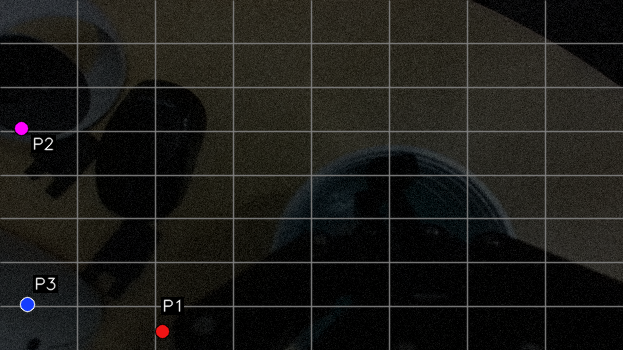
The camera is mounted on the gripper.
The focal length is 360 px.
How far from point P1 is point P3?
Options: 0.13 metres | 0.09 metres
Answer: 0.09 metres
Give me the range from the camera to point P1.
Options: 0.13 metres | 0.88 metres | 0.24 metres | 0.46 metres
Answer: 0.24 metres
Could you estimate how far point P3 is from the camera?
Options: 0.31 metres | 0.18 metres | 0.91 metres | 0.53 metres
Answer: 0.18 metres
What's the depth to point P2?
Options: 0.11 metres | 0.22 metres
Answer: 0.22 metres
